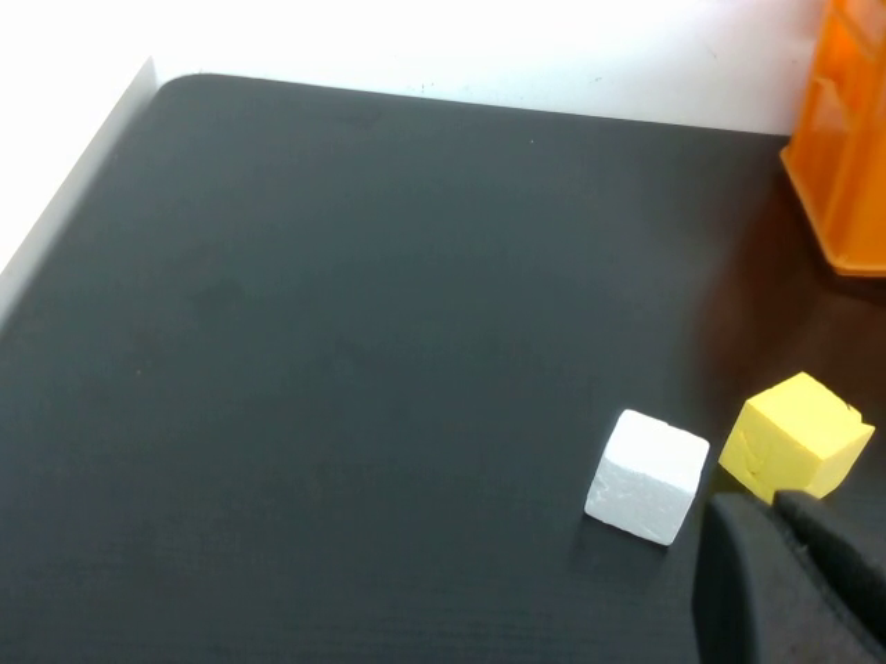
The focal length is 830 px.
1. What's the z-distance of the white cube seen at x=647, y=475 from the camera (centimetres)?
31.9
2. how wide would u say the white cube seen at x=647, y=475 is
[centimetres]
3.7
